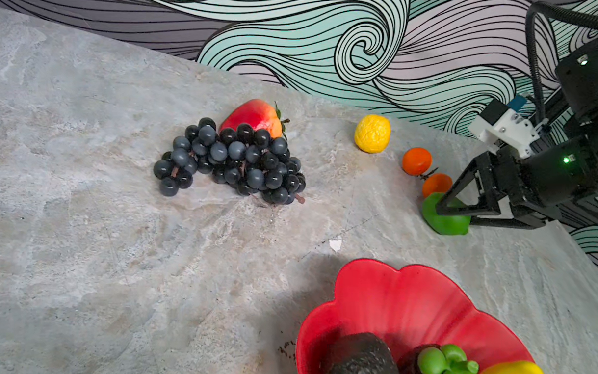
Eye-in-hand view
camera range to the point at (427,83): 701mm
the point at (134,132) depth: 365mm
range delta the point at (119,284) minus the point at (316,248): -118mm
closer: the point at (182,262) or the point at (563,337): the point at (182,262)
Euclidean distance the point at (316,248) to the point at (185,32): 373mm
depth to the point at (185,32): 516mm
